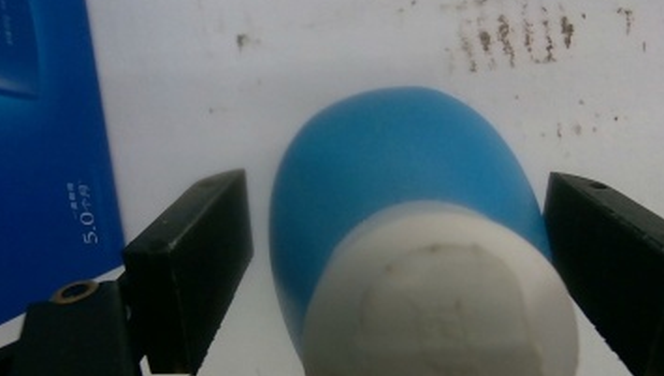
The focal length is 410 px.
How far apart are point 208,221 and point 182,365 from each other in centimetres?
2.8

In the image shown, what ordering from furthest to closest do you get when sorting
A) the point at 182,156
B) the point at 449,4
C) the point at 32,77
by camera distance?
1. the point at 182,156
2. the point at 449,4
3. the point at 32,77

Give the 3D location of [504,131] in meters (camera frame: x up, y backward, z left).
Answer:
(0.032, -0.223, -0.097)

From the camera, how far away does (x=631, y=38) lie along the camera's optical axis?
212 mm

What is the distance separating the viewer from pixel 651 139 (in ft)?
0.712

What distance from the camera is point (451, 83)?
8.76 inches

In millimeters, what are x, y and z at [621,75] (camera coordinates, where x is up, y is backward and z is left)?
(63, -214, -162)

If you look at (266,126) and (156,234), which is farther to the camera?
(266,126)

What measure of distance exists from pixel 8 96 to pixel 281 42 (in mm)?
126

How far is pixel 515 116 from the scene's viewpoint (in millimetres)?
222

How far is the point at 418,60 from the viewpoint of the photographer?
22.2cm

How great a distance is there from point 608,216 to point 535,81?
163 millimetres

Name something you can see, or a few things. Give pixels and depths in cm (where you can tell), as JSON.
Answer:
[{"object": "blue box", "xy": [25, 144], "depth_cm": 18.3}, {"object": "blue bottle", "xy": [399, 171]}]

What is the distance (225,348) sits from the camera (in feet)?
0.822

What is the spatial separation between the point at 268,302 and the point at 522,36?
0.690 feet

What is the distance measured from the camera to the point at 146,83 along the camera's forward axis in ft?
0.773

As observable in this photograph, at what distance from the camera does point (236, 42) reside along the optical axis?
0.752 ft
